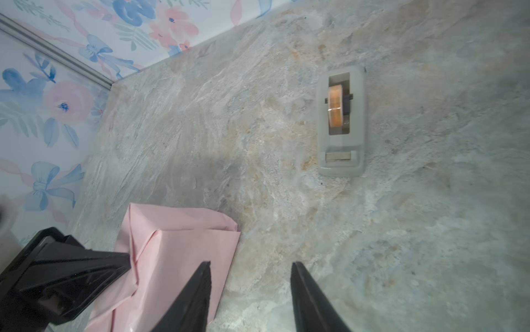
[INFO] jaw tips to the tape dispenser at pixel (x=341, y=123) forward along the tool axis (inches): 5.8
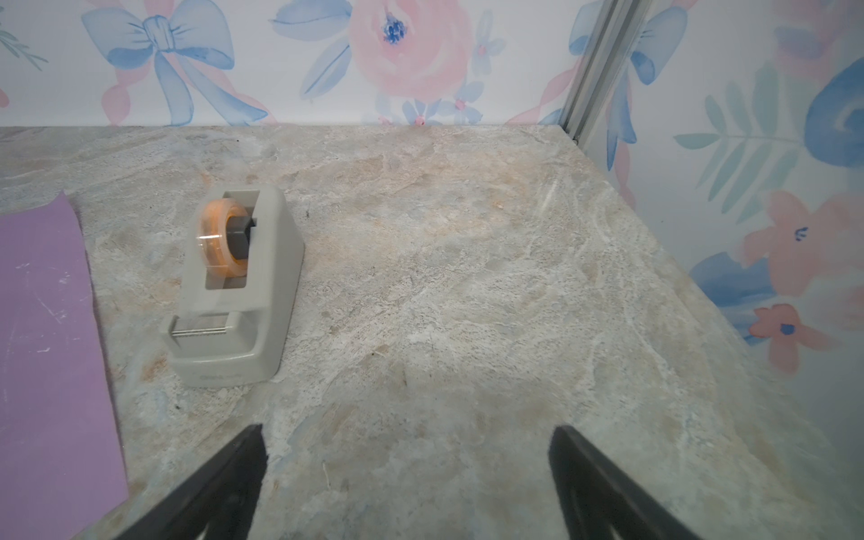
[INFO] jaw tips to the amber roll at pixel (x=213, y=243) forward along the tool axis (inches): 3.8
